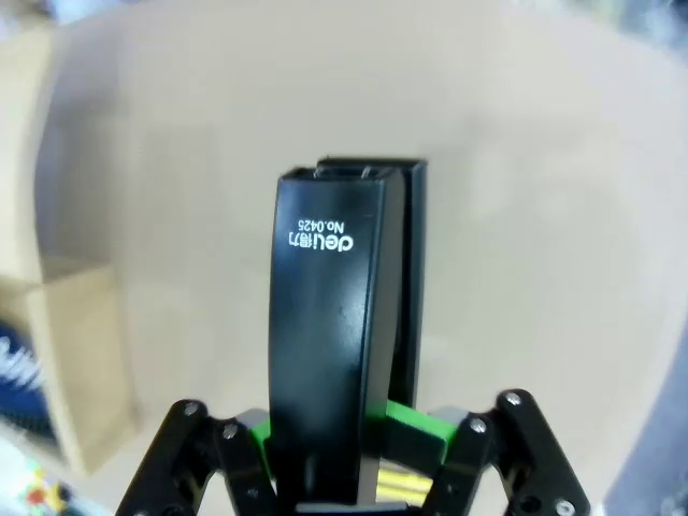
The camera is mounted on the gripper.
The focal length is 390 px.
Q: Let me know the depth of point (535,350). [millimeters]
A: Point (535,350) is at a depth of 253 millimeters.
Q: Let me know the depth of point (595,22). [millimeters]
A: Point (595,22) is at a depth of 199 millimeters.
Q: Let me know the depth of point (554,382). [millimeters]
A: Point (554,382) is at a depth of 255 millimeters.
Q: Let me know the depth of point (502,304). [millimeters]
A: Point (502,304) is at a depth of 251 millimeters.
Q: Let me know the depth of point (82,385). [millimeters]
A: Point (82,385) is at a depth of 257 millimeters.
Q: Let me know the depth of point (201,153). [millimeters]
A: Point (201,153) is at a depth of 261 millimeters.
